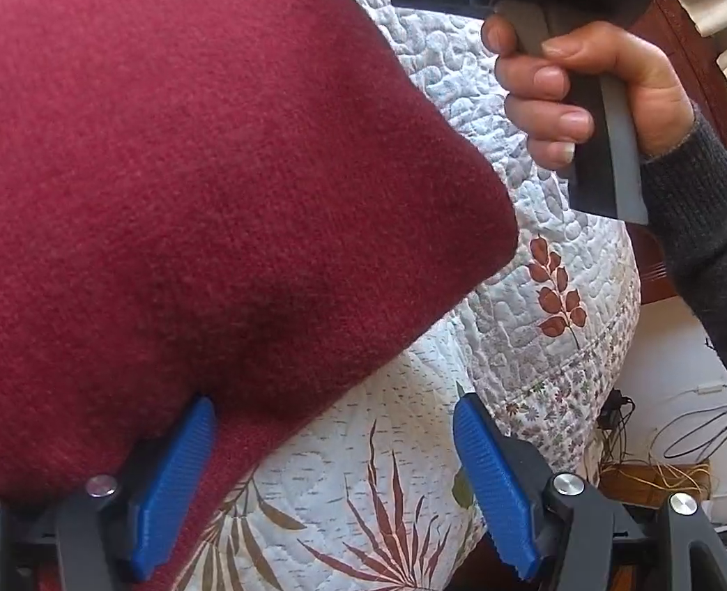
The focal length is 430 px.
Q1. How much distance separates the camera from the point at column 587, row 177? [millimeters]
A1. 174 millimeters

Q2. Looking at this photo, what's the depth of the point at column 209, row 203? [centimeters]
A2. 10.8 centimeters

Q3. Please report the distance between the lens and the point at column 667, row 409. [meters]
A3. 1.039 meters

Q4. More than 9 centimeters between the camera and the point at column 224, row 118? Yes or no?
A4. yes

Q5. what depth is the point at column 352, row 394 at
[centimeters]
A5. 21.2 centimeters

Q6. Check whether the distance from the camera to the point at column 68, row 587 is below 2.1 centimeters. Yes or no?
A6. no

